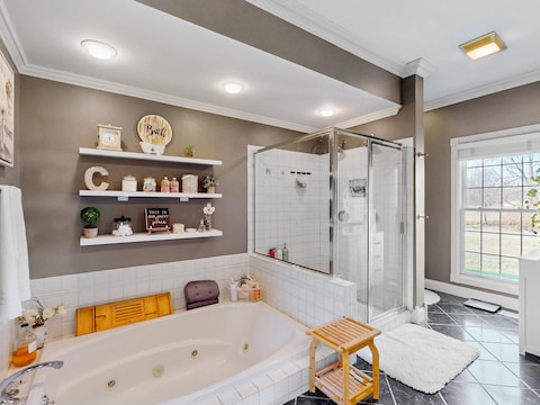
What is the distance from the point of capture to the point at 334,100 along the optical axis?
2732 mm

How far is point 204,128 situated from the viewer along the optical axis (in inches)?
112

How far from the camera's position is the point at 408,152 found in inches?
110

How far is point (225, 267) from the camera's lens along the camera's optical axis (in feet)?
9.73

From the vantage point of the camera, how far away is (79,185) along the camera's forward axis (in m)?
2.26

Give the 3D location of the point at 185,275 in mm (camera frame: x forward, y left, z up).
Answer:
(2719, 835, -717)

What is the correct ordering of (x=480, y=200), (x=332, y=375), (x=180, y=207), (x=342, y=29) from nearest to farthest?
1. (x=332, y=375)
2. (x=342, y=29)
3. (x=180, y=207)
4. (x=480, y=200)

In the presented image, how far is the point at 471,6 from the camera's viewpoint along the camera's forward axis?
190 centimetres

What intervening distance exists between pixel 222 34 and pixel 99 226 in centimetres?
180

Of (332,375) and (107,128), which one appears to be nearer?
(332,375)

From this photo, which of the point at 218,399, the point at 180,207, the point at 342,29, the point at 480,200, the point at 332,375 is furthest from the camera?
the point at 480,200

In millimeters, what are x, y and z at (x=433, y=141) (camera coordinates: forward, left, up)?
(3694, -2274, 851)

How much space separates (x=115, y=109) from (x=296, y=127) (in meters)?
2.02

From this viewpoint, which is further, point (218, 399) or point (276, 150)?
point (276, 150)

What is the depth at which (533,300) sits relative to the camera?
214cm

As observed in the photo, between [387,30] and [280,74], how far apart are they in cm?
94

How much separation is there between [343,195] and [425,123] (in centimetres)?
221

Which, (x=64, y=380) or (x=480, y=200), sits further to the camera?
(x=480, y=200)

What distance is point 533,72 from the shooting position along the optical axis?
2806 millimetres

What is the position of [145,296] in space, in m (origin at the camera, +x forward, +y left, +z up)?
(2.52, 1.13, -0.86)

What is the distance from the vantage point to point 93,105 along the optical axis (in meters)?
2.32

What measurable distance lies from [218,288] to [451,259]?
3023 millimetres

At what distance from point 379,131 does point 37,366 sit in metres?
3.47
